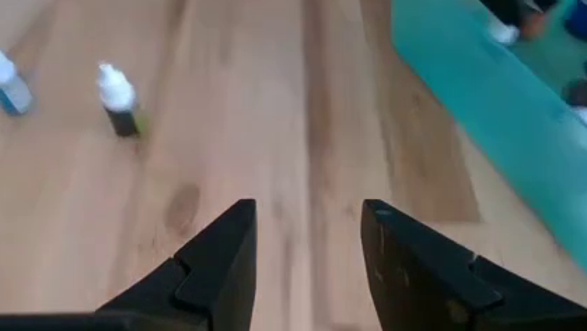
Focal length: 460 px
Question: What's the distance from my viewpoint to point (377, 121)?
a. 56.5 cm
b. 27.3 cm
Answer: b. 27.3 cm

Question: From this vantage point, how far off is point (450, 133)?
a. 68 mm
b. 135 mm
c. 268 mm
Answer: c. 268 mm

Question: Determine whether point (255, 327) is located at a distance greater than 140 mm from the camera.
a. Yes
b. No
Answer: a. Yes

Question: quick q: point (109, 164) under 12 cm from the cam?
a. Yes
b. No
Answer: b. No

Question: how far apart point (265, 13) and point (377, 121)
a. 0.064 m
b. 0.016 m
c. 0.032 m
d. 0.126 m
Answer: d. 0.126 m

